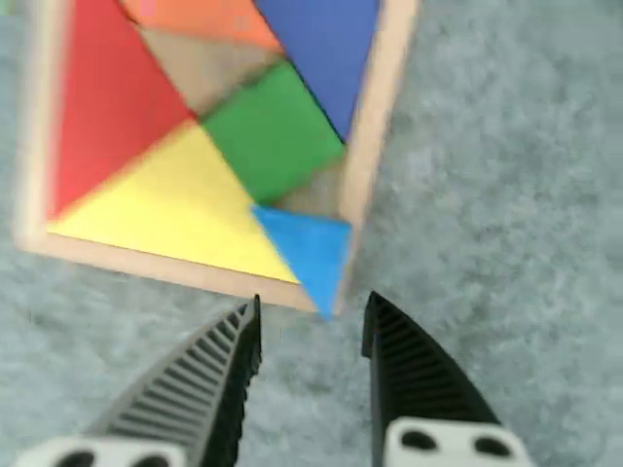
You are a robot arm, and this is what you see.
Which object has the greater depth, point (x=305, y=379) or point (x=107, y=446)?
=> Point (x=305, y=379)
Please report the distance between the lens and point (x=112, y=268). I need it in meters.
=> About 0.168 m
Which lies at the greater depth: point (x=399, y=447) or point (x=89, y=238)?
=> Point (x=89, y=238)
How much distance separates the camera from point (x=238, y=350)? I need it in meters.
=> About 0.101 m
